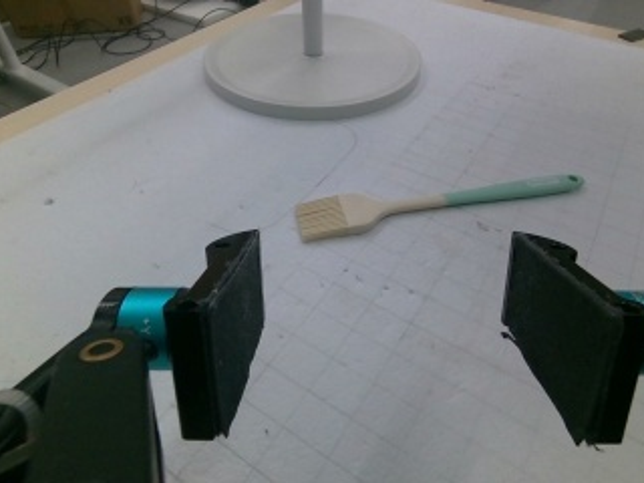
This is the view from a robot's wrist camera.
**Give me the depth of the spot at <387, 369>.**
20.9 cm

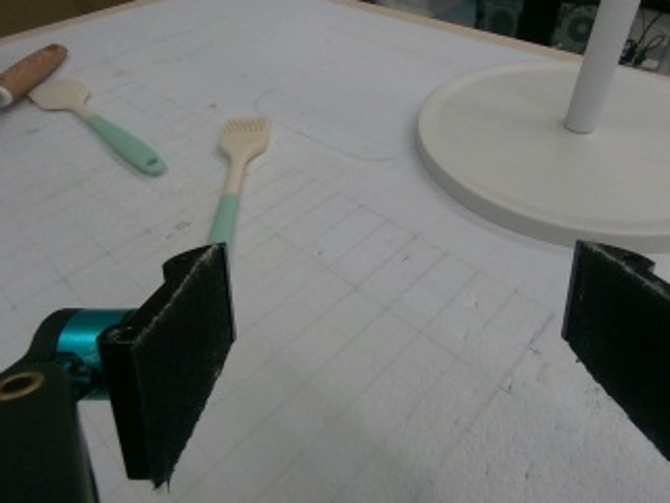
**Give me the depth of the spot at <365, 346>.**
19.6 cm

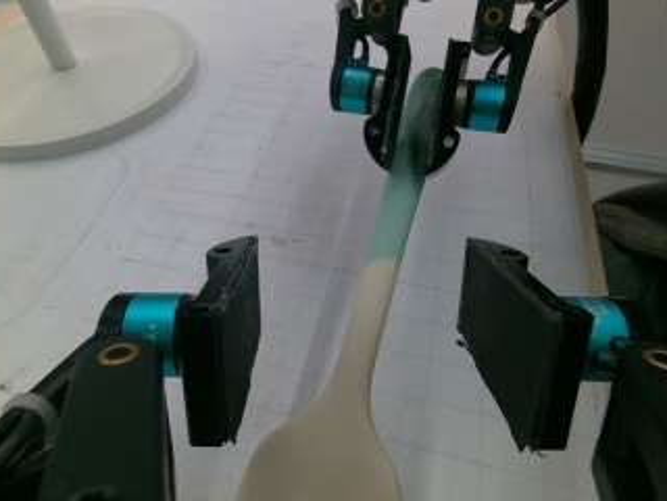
**Give me the depth of the spot at <338, 142>.**
30.6 cm

